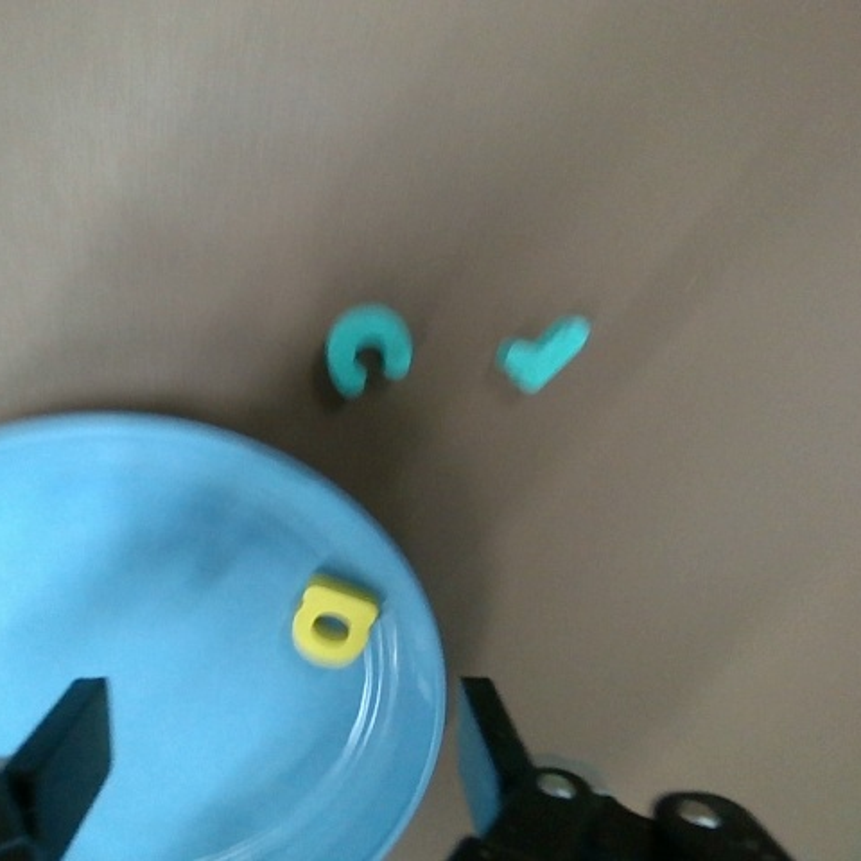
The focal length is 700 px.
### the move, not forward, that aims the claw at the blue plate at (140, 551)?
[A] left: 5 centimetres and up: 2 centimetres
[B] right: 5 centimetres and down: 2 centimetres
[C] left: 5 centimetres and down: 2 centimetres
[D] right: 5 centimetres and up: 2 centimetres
[A]

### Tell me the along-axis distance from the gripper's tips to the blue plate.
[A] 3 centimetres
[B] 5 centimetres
[B]

